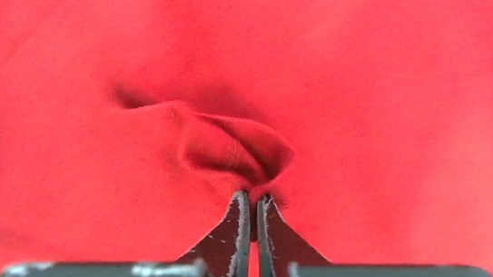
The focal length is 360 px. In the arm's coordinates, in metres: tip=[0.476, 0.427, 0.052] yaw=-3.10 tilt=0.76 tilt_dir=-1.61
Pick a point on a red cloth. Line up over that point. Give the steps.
Red cloth: at (237, 147)
Where the gripper would land: (251, 190)
Offset right in the picture ≈ -0.006 m
Offset up in the picture ≈ 0.021 m
Picture right, in the arm's axes = (cos(yaw), sin(yaw)) = (cos(-3.10), sin(-3.10)) = (-0.999, -0.042)
Picture up, in the arm's axes = (-sin(yaw), cos(yaw)) = (0.042, -0.999)
Move = offset right * picture right + offset up * picture up = -0.006 * (-0.999, -0.042) + 0.021 * (0.042, -0.999) = (0.007, -0.021) m
Target = tip + move = (0.476, 0.427) + (0.007, -0.021) = (0.483, 0.406) m
Length of the move = sqrt(0.007^2 + (-0.021)^2) = 0.022 m
Lined up already (within 0.02 m)? 0.022 >= 0.02, so no
